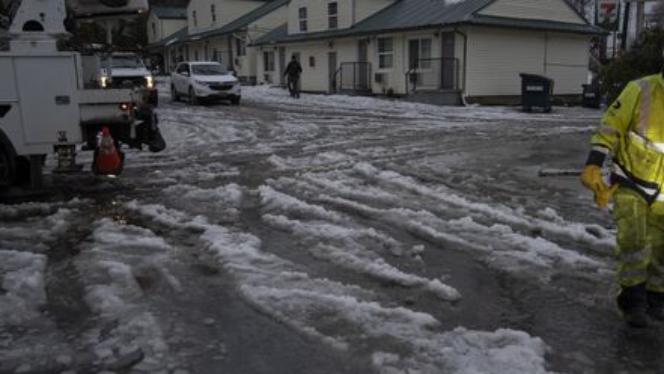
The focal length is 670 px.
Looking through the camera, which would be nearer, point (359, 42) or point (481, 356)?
point (481, 356)

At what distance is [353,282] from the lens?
508cm

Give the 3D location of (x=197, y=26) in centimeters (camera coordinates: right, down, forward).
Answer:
(-1037, -1246, 5346)

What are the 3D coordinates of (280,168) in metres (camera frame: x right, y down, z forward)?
(-0.80, -0.29, 10.63)

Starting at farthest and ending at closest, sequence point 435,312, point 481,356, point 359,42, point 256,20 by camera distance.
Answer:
1. point 256,20
2. point 359,42
3. point 435,312
4. point 481,356

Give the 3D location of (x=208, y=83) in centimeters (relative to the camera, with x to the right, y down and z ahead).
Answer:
(-451, -378, 2514)

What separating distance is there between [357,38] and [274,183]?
78.2ft

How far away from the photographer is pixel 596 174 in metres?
4.16

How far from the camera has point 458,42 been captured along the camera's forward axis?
26.4 meters

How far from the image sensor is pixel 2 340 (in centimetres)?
421

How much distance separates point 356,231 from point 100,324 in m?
2.81

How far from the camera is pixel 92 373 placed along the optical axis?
3739 mm

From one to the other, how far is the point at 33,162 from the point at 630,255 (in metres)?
7.06

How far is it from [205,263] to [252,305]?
1.15 m

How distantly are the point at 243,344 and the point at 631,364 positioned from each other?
2256 mm

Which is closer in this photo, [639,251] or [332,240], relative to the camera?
[639,251]

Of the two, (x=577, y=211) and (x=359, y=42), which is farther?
(x=359, y=42)

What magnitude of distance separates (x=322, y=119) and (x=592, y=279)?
14644mm

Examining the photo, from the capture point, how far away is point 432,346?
155 inches

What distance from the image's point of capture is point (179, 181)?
9.65 m

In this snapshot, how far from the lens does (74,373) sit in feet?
12.3

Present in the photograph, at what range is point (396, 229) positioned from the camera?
6.68m

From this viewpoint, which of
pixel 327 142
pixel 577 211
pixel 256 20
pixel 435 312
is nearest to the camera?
pixel 435 312
